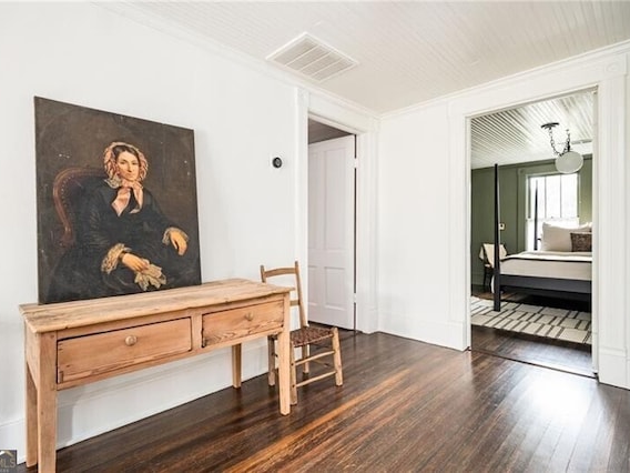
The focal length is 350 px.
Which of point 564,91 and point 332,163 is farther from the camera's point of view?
point 332,163

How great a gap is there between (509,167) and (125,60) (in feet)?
25.1

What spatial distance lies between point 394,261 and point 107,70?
3.22 meters

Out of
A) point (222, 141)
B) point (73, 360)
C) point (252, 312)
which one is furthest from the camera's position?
point (222, 141)

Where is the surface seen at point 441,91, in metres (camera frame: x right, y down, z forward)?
(1.25, -1.43, 3.49)

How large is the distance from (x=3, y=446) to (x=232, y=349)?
1.31 m

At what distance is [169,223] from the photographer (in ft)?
7.20

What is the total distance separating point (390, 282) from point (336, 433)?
2288 millimetres

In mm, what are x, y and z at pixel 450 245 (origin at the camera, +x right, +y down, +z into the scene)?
(1377, 96, 3595)

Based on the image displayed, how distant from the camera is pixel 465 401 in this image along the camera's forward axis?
2419mm

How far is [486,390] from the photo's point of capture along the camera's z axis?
2.60 meters

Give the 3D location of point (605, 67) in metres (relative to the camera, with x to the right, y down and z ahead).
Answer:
(2.22, -1.30, 2.76)

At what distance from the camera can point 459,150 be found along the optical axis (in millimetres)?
3539

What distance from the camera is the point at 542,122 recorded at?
4.64m

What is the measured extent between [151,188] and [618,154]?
3.36 meters

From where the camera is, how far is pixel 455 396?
2.48 meters

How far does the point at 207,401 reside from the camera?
7.78 ft

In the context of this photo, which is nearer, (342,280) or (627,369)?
(627,369)

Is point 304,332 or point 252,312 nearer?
point 252,312

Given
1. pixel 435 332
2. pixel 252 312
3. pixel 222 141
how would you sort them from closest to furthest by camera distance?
pixel 252 312, pixel 222 141, pixel 435 332

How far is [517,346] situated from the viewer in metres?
3.57

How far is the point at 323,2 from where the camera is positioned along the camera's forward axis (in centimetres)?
209

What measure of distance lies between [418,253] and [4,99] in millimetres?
3551
